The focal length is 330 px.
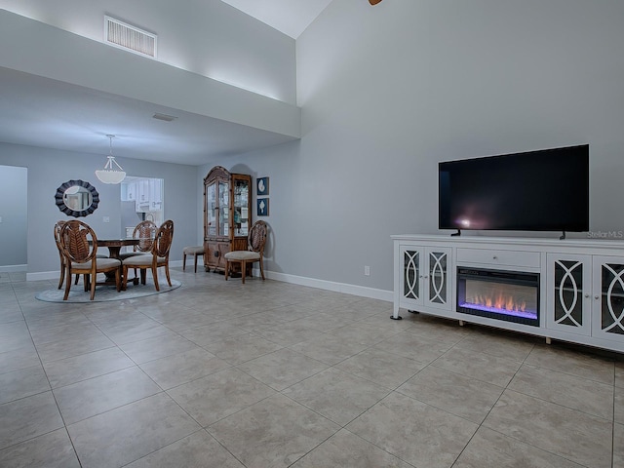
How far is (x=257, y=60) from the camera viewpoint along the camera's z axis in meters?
4.91

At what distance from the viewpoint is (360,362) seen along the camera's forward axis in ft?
7.72

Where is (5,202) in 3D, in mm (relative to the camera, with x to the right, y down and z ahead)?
(-6364, -658, 6887)

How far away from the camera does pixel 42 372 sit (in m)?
2.18

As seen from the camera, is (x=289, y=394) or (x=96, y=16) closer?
(x=289, y=394)

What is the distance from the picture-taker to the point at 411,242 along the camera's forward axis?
3.32 meters

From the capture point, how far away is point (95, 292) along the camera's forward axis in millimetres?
4602

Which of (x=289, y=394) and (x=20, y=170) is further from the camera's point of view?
(x=20, y=170)

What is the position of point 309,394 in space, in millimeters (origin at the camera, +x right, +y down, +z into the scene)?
(-14, 923, 1909)

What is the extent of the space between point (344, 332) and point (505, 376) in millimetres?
1282

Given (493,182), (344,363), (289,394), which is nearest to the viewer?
(289,394)

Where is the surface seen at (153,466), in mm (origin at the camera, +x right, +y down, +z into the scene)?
(-634, 931, 1328)

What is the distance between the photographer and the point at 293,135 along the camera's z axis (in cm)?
512

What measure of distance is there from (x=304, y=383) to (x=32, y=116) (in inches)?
180

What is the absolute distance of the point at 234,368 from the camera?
7.38ft

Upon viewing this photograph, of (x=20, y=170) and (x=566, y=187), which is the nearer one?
(x=566, y=187)

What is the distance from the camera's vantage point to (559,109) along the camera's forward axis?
9.60ft

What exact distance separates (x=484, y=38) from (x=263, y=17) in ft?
10.6

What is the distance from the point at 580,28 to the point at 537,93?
21.5 inches

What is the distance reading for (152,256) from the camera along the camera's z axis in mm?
4836

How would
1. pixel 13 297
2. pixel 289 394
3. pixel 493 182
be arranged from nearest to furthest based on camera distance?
pixel 289 394
pixel 493 182
pixel 13 297

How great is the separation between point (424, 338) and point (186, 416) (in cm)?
198

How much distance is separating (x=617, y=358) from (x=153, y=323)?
153 inches
